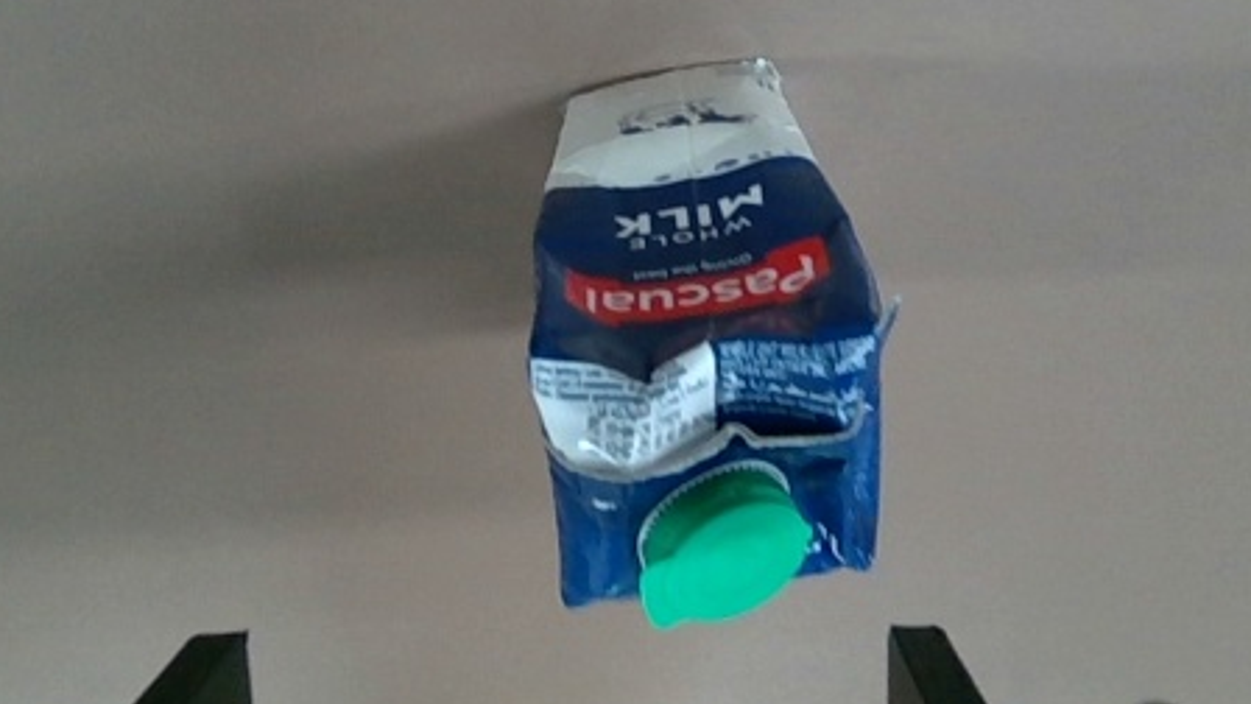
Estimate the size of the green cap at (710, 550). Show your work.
Actual size ~ 3.2 cm
Edge pixels: (640, 586), (795, 509)
Size in the image = sqrt((795 - 640)**2 + (586 - 509)**2) = 173 px
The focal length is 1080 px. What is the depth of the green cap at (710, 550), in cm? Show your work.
Distance from the camera = focal length * actual size / size in the image = 1080 * 3.2 / 173 = 20.0 cm
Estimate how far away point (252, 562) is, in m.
0.453
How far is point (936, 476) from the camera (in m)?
0.441
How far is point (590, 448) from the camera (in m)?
0.190
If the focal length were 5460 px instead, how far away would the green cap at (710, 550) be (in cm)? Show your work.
Distance from the camera = focal length * actual size / size in the image = 5460 * 3.2 / 173 = 101.0 cm
